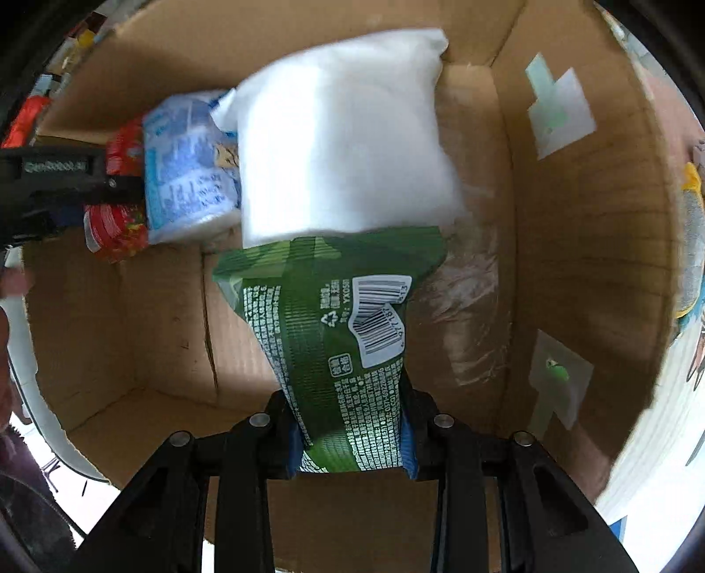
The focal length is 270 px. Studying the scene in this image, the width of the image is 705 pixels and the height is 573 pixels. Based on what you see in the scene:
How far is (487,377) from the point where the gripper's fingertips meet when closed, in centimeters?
9.1

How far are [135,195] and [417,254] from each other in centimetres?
15.1

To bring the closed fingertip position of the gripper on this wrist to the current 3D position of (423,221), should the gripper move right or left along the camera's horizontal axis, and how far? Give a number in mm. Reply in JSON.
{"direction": "right", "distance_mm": 26}

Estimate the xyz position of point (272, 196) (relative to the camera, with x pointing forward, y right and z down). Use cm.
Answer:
(9.8, -3.0, -4.0)

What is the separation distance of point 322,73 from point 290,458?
0.448ft

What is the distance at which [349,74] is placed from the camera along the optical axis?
0.265 feet

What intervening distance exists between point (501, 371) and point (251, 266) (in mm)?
157

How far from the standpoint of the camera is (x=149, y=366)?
194mm

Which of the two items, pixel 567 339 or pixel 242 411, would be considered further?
pixel 242 411

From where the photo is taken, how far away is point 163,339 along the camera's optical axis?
18.3cm

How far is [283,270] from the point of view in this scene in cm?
8.2

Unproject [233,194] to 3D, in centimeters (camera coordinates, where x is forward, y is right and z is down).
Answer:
(11.9, -5.8, -5.2)

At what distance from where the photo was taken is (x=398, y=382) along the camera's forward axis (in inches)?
3.41

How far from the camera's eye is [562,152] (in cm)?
8.9

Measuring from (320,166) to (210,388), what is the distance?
185mm

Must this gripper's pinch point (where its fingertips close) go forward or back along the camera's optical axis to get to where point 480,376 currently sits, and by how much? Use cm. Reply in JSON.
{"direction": "forward", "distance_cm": 2.4}

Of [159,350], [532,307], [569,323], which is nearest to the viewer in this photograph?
[569,323]

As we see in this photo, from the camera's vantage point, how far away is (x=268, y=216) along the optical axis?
100 millimetres

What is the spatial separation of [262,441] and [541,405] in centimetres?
14.9

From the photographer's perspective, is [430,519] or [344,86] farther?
[430,519]

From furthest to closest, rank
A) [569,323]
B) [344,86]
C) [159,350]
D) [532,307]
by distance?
[159,350] > [532,307] > [569,323] > [344,86]

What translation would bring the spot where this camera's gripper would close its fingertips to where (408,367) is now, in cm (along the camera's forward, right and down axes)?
(2.8, 3.4, 0.5)

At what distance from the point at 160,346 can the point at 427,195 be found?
224 mm

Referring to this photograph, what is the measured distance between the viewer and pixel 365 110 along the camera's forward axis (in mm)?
83

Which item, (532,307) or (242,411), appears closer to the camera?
(532,307)

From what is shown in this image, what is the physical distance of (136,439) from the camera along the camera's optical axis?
0.147 meters

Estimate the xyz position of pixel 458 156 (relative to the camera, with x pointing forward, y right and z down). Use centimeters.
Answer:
(12.7, 6.1, -7.9)
